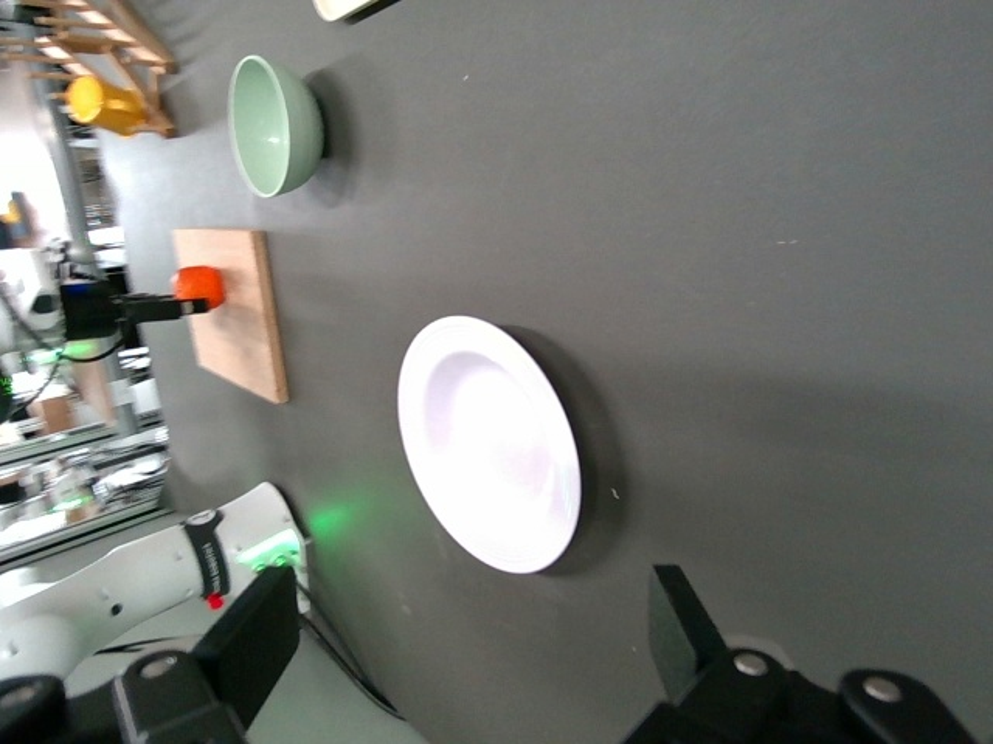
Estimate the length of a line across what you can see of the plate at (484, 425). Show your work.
Actual size ≈ 21.4 cm
Edges: (430, 325), (550, 565)
Size in the image = √((550 - 430)² + (565 - 325)²) = 268 px
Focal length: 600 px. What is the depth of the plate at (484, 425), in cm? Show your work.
Distance from the camera = focal length · actual size / size in the image = 600 · 21.4 / 268 = 47.9 cm
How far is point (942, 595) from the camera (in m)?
0.30
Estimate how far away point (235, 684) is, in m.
0.12
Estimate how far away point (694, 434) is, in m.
0.38
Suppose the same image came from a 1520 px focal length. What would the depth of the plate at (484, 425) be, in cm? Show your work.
Distance from the camera = focal length · actual size / size in the image = 1520 · 21.4 / 268 = 121.4 cm
